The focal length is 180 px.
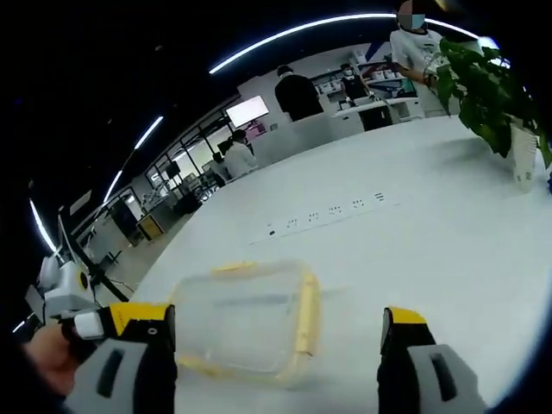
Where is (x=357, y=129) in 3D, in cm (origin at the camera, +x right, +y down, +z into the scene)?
(113.4, -130.0, 214.0)

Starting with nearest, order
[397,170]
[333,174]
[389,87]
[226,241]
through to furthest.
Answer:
[397,170] → [226,241] → [333,174] → [389,87]

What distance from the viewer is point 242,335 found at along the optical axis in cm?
18.4

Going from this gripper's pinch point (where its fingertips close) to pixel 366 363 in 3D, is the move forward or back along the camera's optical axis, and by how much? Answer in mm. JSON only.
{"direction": "back", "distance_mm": 23}

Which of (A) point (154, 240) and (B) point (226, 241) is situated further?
(A) point (154, 240)

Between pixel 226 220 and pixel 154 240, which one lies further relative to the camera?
pixel 154 240

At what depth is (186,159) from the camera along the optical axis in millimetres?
5065

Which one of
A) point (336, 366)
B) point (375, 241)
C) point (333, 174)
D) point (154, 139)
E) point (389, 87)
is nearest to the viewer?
point (336, 366)

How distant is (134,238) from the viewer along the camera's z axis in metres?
4.457

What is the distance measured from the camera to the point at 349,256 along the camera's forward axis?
0.708 ft

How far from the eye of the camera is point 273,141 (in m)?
0.855

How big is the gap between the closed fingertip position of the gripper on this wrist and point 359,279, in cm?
9.8

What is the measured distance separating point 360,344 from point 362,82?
4307 mm

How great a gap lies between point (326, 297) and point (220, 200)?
69.1 cm

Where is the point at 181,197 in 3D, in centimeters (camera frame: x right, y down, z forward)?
(-270.1, -67.5, 459.2)

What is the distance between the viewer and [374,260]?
0.626 ft

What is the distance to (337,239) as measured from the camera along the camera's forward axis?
0.829ft

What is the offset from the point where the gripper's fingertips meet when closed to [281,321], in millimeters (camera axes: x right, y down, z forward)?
(-6, 57, 56)

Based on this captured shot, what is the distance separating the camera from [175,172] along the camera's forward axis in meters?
4.016

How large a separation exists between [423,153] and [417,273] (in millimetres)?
366

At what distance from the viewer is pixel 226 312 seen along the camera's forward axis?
0.227 meters

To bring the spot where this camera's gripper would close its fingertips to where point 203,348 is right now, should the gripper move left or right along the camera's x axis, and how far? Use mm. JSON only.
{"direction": "left", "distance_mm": 108}

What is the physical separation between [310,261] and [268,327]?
0.105 meters

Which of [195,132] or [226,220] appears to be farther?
[195,132]

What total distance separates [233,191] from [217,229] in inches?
13.00

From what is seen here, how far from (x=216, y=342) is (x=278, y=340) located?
89 mm

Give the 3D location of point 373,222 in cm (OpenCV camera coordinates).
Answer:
(14.3, 0.2, 24.1)
